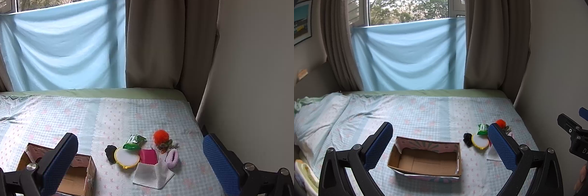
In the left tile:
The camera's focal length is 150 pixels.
What is the distance between the camera and the green packet seen at column 134, row 141? Give it in millimetres. Roughly is fine. 617 mm.
For a two-finger grasp, how wide is the green packet seen at column 134, row 141? Give it in millimetres. Roughly is fine. 66 mm.
what is distance between the lilac scrunchie seen at column 172, row 158 and the empty cardboard box seen at column 76, row 179
Give it in millimetres. Roughly is fine. 405 mm.
Of the empty cardboard box seen at column 76, row 179 and the orange pompom seen at column 160, row 136, which one is farther from the camera? The orange pompom.
